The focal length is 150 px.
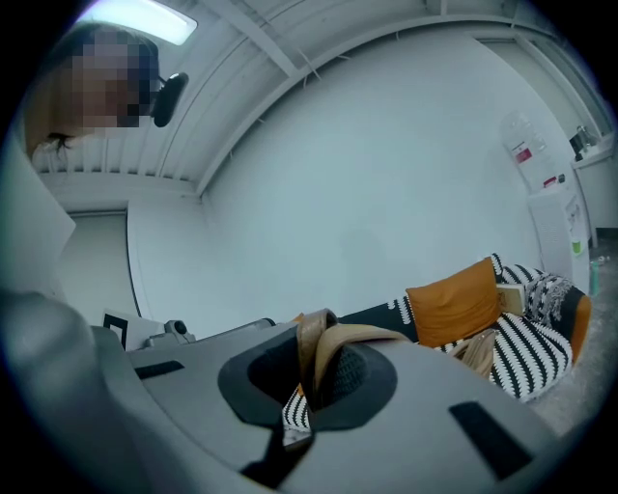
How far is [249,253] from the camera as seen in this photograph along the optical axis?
148.1 cm

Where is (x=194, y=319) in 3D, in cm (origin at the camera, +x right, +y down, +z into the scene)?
(-121.5, 75.0, 119.2)

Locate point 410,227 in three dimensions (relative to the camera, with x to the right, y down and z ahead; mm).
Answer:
(651, -136, 842)

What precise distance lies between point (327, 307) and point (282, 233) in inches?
28.99

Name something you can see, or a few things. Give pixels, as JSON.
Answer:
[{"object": "looped tan strap", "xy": [325, 349]}]

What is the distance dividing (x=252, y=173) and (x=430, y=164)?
1592 mm

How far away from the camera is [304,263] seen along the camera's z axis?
3.941 ft

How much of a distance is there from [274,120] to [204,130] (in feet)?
2.705

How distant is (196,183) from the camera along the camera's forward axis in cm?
171.4

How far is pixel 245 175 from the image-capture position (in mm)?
1456

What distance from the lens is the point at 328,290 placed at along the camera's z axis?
3.684 feet

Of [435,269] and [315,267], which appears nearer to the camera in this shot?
[435,269]

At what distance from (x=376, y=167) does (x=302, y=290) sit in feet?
3.693

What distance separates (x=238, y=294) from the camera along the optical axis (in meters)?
1.627

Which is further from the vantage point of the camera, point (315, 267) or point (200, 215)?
point (200, 215)

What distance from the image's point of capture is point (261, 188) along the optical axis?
4.468 feet

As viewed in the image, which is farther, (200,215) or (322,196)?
(200,215)

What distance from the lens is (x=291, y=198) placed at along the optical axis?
4.004 ft
